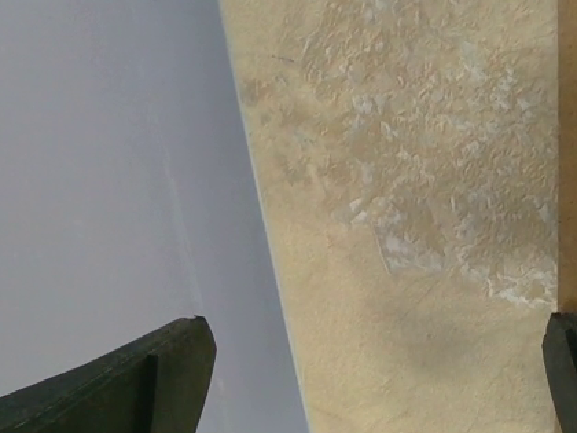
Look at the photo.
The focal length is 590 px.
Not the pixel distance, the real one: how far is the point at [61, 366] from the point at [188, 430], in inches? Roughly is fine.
It comes to 4 in.

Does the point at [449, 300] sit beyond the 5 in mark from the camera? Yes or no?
yes

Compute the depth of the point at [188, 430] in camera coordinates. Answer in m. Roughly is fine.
Somewhere near 0.14 m.

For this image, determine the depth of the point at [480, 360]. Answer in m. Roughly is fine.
I'd estimate 0.16 m.

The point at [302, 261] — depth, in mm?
Looks like 208 mm.

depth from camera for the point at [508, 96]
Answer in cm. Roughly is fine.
Looks like 14 cm.

